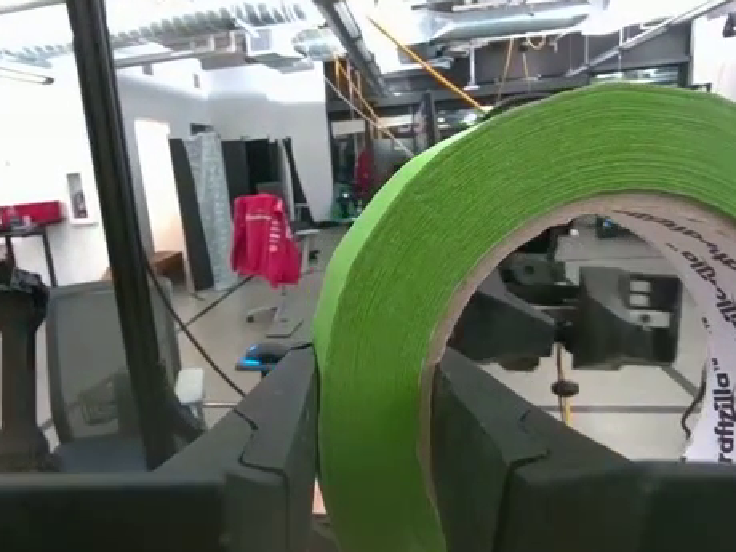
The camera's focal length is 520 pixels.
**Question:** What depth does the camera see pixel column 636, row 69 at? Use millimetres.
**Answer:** Looks like 5839 millimetres.

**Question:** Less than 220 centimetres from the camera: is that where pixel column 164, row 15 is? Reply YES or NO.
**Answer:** NO.

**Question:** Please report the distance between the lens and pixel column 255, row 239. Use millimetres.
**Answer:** About 3713 millimetres from the camera.

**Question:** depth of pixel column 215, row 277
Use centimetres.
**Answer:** It's roughly 539.7 centimetres from the lens.

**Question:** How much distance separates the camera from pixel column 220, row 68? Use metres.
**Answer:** 5.441 metres, roughly.

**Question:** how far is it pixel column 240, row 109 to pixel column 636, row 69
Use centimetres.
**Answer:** Straight line: 429.7 centimetres.

